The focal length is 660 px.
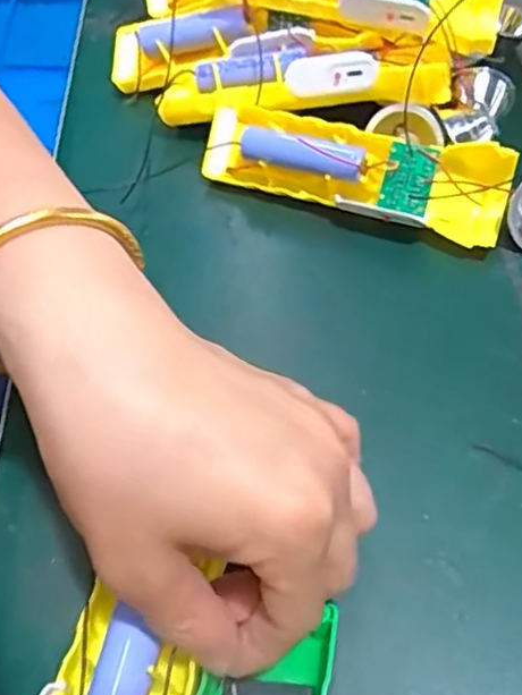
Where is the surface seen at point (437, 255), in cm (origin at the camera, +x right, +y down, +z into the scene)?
(9.4, -4.9, 34.8)

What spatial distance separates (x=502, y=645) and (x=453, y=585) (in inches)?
1.08

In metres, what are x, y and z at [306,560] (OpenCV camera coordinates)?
(0.012, 0.057, 0.174)

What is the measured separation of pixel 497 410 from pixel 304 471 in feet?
0.474

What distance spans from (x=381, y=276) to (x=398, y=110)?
92 millimetres

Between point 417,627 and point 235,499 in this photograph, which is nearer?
point 235,499

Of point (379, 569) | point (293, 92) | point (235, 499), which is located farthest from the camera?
point (293, 92)

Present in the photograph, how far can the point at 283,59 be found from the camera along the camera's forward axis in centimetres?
37.9

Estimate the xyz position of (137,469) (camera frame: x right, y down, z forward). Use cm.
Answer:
(-3.0, 3.1, 17.2)

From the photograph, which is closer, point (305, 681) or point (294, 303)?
point (305, 681)

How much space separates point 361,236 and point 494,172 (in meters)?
0.077

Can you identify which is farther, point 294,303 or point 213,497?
point 294,303

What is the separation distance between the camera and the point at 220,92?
0.385 m

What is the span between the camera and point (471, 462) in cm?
27.3

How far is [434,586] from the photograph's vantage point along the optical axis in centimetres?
24.2

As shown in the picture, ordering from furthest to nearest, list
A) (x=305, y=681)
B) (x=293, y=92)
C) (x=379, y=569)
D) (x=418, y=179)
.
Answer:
(x=293, y=92) > (x=418, y=179) > (x=379, y=569) > (x=305, y=681)

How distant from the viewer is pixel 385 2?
35.3 centimetres

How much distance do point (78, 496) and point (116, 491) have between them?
0.011m

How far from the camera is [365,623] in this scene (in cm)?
23.8

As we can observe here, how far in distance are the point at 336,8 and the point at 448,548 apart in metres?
0.291

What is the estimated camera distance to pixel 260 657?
20.8cm

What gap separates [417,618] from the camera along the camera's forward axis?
0.237 m

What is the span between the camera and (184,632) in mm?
196
